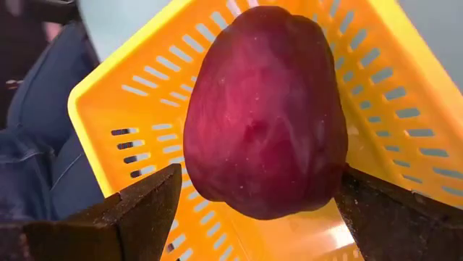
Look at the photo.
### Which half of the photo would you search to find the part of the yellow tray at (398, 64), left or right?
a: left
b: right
b

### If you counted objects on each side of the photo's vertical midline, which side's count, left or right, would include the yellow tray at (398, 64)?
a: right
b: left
a

